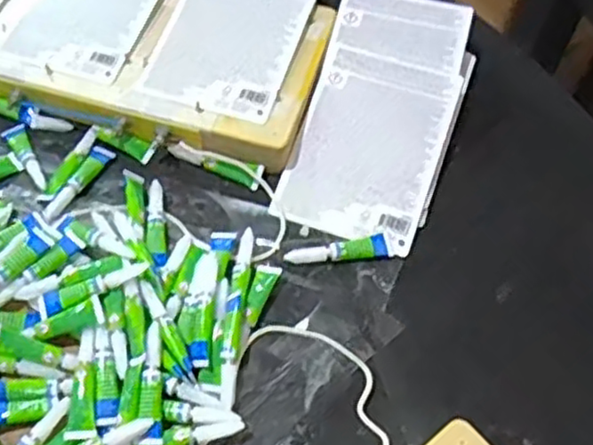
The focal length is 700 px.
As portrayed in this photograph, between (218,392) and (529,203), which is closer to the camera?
(218,392)

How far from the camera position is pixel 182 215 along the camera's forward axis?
558mm

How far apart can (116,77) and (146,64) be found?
28 millimetres

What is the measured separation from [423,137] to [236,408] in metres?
0.27

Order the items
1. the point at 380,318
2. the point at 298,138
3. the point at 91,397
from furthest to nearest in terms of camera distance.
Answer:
the point at 298,138, the point at 380,318, the point at 91,397

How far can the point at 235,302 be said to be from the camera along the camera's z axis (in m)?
0.50

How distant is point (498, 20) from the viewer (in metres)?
1.38

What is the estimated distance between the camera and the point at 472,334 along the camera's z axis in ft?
1.72

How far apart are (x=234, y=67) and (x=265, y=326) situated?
0.732 ft

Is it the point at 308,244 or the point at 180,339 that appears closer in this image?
the point at 180,339

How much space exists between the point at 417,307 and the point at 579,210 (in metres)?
0.17

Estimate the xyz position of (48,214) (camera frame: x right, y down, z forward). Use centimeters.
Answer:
(-19.6, -0.6, 54.2)

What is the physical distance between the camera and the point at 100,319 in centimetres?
48.2

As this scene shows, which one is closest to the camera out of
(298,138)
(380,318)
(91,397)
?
(91,397)

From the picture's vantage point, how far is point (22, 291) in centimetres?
49.2

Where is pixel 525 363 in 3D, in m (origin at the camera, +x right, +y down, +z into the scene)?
(0.165, 0.102, 0.516)

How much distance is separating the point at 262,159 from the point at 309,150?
0.04 metres

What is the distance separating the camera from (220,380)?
47.7 cm

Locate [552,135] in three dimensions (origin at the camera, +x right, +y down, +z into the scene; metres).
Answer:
(0.221, -0.075, 0.622)

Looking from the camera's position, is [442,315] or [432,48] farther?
[432,48]

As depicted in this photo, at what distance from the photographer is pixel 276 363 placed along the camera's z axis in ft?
1.64

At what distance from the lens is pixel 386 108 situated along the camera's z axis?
1.940ft

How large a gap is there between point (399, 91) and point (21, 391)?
0.38 meters
